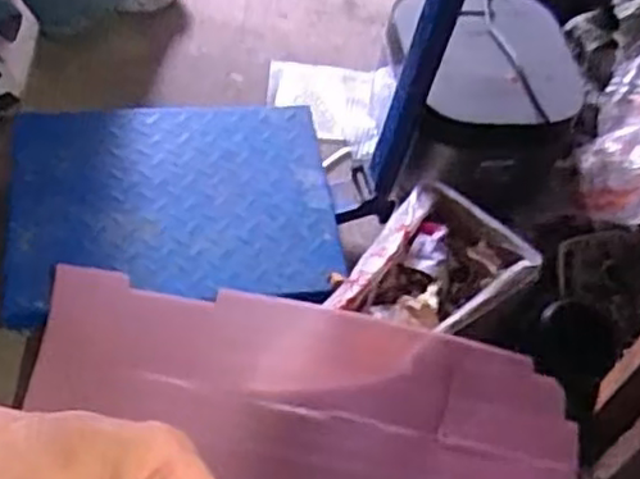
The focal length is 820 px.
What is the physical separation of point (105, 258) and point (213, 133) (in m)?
0.262

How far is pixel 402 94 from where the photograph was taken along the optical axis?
3.643 ft

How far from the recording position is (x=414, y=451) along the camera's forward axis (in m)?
0.894

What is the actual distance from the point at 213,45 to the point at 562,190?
68.9cm

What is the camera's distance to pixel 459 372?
3.035 feet

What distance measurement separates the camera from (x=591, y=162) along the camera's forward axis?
1.121 m

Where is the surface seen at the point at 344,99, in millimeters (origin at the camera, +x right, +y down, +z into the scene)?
(40, -238, 1388)

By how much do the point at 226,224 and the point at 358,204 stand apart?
20.6cm

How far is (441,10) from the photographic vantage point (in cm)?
101.6

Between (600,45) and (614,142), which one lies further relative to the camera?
(600,45)

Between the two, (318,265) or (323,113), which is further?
(323,113)

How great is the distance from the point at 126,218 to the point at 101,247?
6.0cm

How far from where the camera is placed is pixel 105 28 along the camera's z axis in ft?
4.616

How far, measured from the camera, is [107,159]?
1151 mm

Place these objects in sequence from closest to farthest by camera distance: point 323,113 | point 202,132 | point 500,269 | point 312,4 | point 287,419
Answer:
point 287,419, point 500,269, point 202,132, point 323,113, point 312,4

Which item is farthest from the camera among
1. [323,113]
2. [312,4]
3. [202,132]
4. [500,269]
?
[312,4]

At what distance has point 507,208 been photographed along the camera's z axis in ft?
4.306

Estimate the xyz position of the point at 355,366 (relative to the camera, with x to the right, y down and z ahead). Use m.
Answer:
(0.039, 0.140, 0.916)

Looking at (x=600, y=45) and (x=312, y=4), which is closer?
(x=600, y=45)

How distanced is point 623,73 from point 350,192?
421 mm

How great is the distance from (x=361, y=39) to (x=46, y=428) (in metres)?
1.376

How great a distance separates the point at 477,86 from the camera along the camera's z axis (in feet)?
3.875

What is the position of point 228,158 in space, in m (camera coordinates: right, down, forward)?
(-0.132, -0.118, 1.185)
